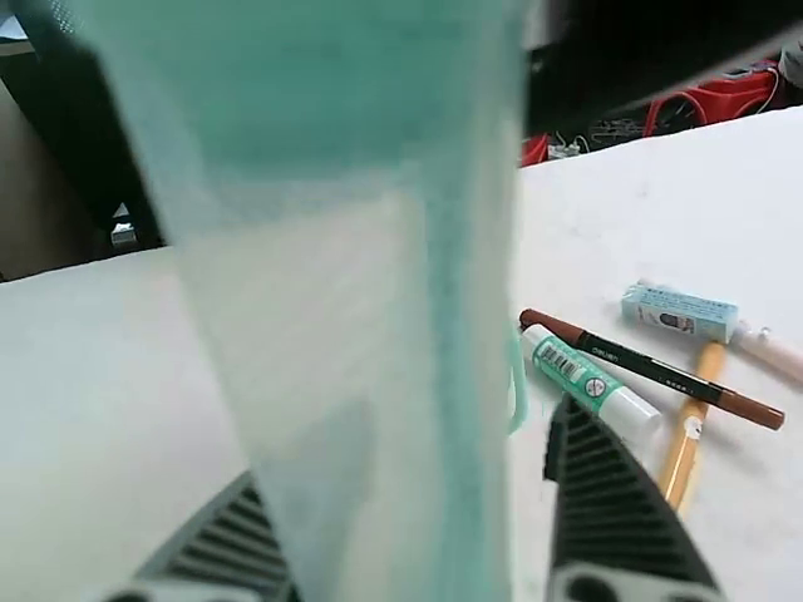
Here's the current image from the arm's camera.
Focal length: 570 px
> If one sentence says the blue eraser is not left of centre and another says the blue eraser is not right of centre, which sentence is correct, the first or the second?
The first.
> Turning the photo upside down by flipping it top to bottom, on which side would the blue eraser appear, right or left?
Right.
